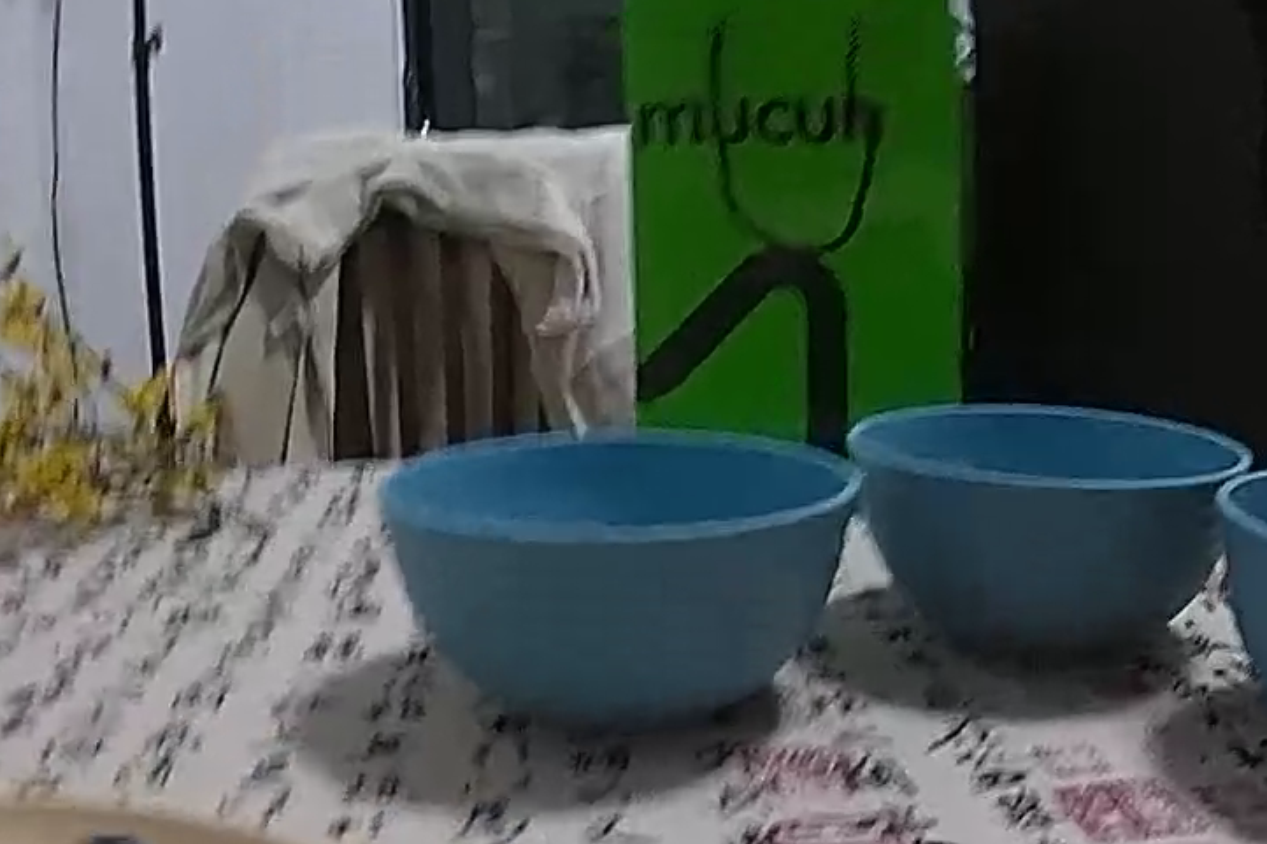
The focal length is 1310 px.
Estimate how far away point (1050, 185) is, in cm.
66.0
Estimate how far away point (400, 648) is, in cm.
48.0
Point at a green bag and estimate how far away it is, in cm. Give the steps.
Location: (795, 214)
Edges: (633, 216), (963, 207)
Span in the image = sqrt((963 - 633)^2 + (216 - 207)^2) = 330 px
Real span: about 17.2 cm
Distance from the camera = focal length * real span / span in the image = 1310 * 17.2 / 330 = 68.3 cm
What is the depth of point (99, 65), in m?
1.824
